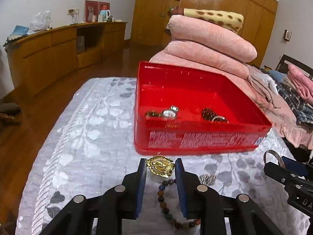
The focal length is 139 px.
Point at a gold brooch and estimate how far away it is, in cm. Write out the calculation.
Location: (160, 166)
Opposite edges: (156, 175), (163, 155)
Size in pixels = sqrt((163 - 156)^2 + (175 - 155)^2) = 21 px
Actual size: about 1.9 cm
Depth = focal length * actual size / size in pixels = 139 * 1.9 / 21 = 12.6 cm
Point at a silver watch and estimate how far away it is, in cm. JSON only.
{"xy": [168, 113], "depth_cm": 26.5}
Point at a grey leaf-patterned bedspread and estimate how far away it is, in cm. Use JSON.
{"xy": [88, 131], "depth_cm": 20.8}
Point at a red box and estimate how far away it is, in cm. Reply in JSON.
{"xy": [196, 141], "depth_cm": 18.7}
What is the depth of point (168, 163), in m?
0.124
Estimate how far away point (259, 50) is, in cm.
233.6
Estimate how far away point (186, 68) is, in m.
0.337
